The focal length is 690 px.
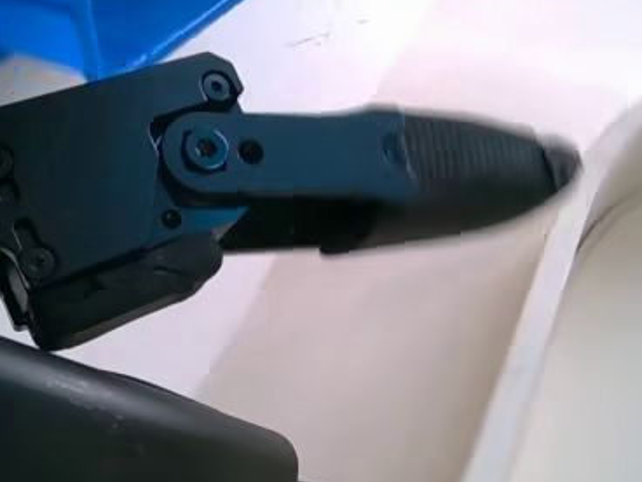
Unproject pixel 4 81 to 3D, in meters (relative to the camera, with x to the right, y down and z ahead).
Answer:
(-0.143, -0.073, 0.300)

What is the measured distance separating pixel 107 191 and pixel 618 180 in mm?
663

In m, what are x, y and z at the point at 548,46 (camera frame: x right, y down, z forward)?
(0.264, -0.227, 0.838)

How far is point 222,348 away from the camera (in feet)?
1.931

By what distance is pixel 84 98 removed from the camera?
8.2cm

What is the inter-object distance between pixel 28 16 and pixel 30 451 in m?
0.237

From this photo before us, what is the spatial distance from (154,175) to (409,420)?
59.5cm

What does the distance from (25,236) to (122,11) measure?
9.73 inches

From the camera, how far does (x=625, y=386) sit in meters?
0.631

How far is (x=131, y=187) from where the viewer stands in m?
0.082

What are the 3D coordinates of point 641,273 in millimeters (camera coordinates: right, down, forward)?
(301, 31, 680)

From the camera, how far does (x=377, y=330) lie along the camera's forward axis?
688 mm

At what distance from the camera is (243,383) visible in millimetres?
677

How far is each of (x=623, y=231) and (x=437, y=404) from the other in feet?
0.828

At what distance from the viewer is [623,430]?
0.614m

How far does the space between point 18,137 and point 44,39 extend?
203 mm

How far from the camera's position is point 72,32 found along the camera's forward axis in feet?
0.805

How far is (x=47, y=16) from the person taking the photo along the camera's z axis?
24.8 cm
